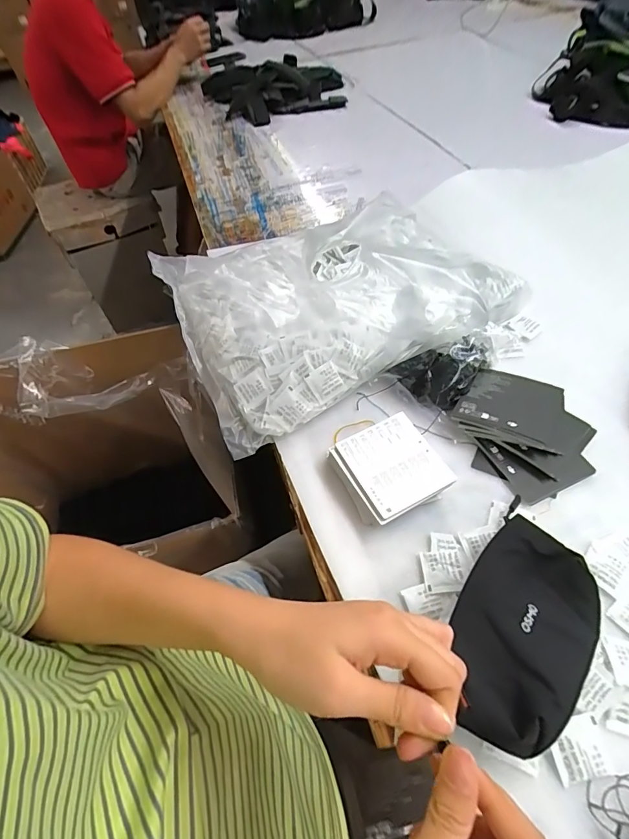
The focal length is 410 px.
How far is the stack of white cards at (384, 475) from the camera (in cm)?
45.3
